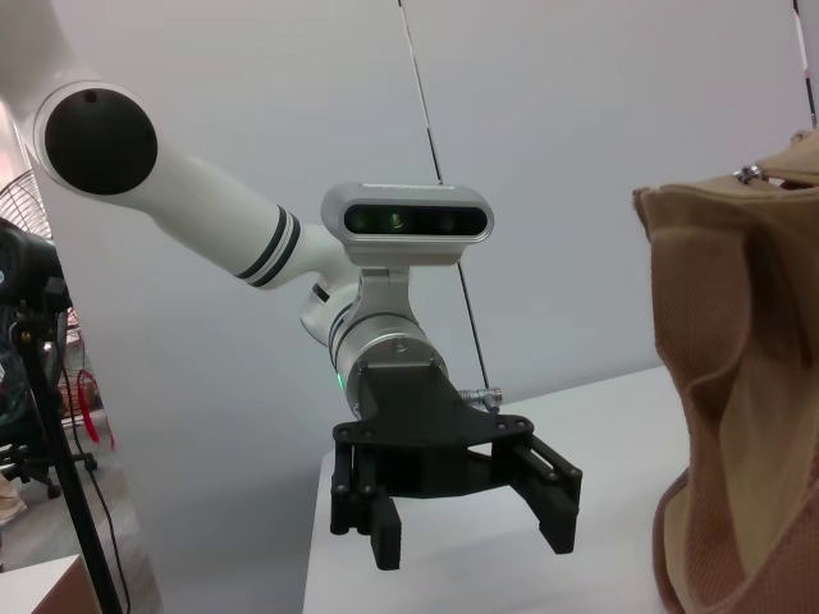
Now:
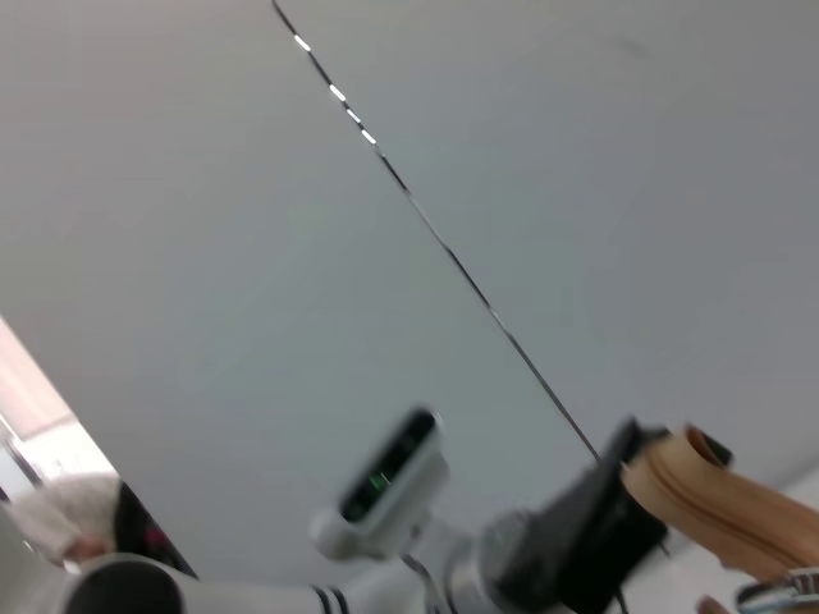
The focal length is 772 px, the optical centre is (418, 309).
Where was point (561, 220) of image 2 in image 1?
[522, 104]
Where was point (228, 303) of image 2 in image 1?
[207, 52]
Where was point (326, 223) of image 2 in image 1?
[327, 19]
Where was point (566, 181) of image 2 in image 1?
[539, 73]
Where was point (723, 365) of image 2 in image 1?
[598, 274]
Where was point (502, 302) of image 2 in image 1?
[447, 153]
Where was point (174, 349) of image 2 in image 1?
[138, 73]
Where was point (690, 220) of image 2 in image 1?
[619, 146]
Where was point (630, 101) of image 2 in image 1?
[612, 31]
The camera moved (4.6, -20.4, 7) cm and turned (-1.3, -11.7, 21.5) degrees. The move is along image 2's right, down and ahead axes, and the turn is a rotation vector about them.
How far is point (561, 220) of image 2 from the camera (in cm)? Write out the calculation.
Match in image 1: (522, 104)
Lens distortion: small
Corrected for the turn = (522, 104) rotated by (1.3, 11.7, -21.5) degrees = (595, 22)
Shift in y = 22 - 220 = -198 px
Pixels from centre = 22 - 309 = -287 px
Depth = (focal length * move down - pixels from centre * move ahead) / shift = (772 * (-20.4) - (-287) * 7) / (-198) = (-15748.8 - (-2009)) / (-198) = -13739.8 / (-198) = 69.4 cm
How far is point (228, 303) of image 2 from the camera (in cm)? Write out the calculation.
Match in image 1: (207, 52)
Lens distortion: small
Corrected for the turn = (207, 52) rotated by (1.3, 11.7, -21.5) degrees = (287, 108)
Shift in y = 108 - 303 = -195 px
Pixels from centre = 108 - 309 = -201 px
Depth = (focal length * move down - pixels from centre * move ahead) / shift = (772 * (-20.4) - (-201) * 7) / (-195) = (-15748.8 - (-1407)) / (-195) = -14341.8 / (-195) = 73.5 cm
